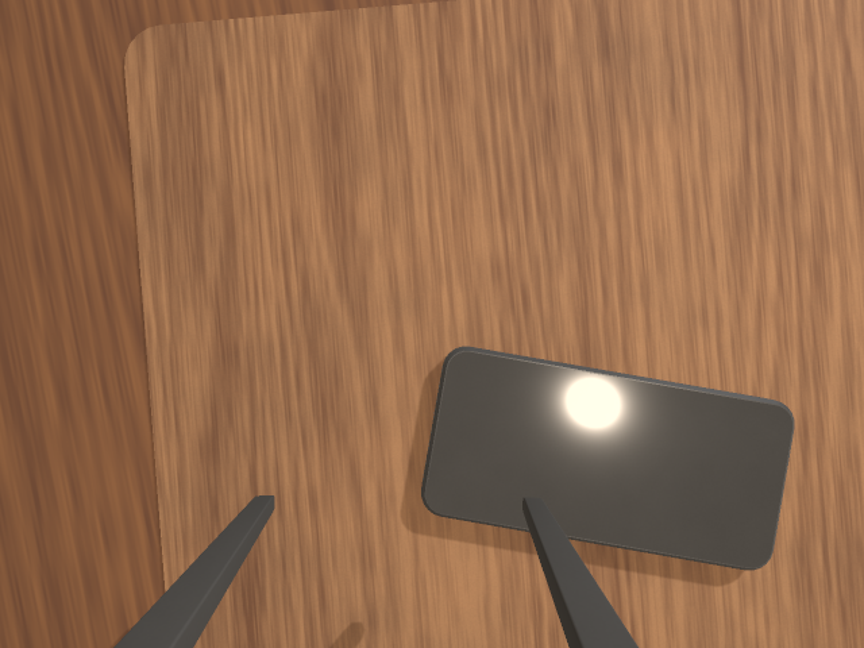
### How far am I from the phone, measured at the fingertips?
9.3 centimetres

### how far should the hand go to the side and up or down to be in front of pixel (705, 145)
right 12.8 centimetres and up 12.6 centimetres

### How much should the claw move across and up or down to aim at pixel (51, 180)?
left 15.3 centimetres and up 11.2 centimetres

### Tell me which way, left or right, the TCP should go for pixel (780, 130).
right

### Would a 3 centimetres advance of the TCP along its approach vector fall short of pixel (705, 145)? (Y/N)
Y

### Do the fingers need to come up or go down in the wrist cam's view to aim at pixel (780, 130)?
up

